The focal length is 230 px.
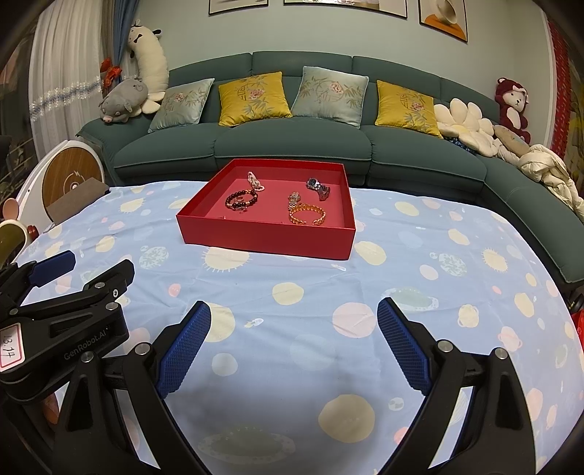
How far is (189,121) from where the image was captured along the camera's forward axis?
1.161 meters

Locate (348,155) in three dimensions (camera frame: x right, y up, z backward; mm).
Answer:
(241, 348, -899)

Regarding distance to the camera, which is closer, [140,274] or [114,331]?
[114,331]

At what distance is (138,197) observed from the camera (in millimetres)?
441

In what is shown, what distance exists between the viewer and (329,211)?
389 millimetres

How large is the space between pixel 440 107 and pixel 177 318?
174.9cm

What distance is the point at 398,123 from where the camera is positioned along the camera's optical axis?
1.080 m

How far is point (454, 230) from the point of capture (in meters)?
0.347

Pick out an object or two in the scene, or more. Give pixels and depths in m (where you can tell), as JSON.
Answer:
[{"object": "red tray", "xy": [262, 239], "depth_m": 0.287}, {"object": "silver watch", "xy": [318, 188], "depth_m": 0.446}, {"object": "pale bead bracelet", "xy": [255, 181]}, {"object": "amber bracelet", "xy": [307, 215]}, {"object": "dark bead bracelet", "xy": [241, 201]}, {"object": "blue planet-print cloth", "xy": [420, 277], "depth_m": 0.262}]

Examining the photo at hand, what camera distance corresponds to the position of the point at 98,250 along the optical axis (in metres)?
0.295

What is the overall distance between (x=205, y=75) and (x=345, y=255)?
5.687ft

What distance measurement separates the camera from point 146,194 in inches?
17.76

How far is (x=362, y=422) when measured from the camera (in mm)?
133

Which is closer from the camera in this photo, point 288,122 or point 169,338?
point 169,338

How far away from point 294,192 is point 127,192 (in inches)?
17.07

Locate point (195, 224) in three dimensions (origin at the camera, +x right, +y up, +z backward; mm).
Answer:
(-132, 18, -287)

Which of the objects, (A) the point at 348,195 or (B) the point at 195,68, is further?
(B) the point at 195,68

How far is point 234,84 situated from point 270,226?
1352 mm
